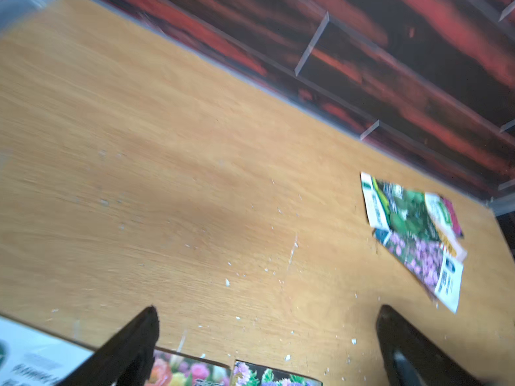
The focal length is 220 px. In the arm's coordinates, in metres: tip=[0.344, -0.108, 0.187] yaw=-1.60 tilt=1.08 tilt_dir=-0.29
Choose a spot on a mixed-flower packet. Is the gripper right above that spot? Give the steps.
Mixed-flower packet: pixel (177, 370)
Spot straight below the gripper: (190, 328)
Gap right in the image ≈ -0.007 m
Gap up in the image ≈ -0.033 m
Image right, in the arm's axes = (cos(yaw), sin(yaw)) = (cos(-1.60), sin(-1.60)) = (-0.029, -1.000)
Image up, in the arm's axes = (-sin(yaw), cos(yaw)) = (1.000, -0.029)
Move = gap right × image right + gap up × image up = -0.007 × (-0.029, -1.000) + (-0.033) × (1.000, -0.029) = (-0.033, 0.008) m
Goal = tip + move = (0.344, -0.108) + (-0.033, 0.008) = (0.311, -0.100) m
Length of the move = √((-0.033)² + 0.008²) = 0.034 m
Lined up (within 0.02 m)? 0.034 ≥ 0.02, so no
